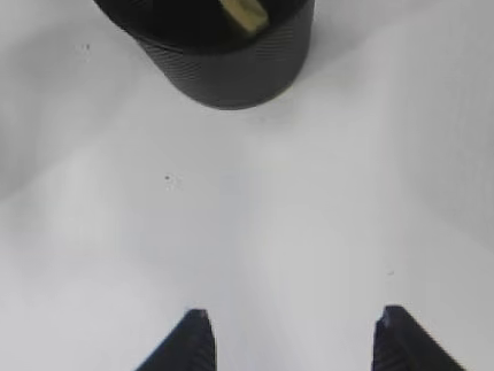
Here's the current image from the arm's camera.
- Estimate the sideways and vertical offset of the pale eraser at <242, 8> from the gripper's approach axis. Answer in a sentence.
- The in-plane displacement from the gripper axis to the pale eraser at <242, 8> amounts to 0.018 metres left and 0.049 metres up.
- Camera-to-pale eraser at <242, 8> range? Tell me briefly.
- Depth: 0.251 metres.
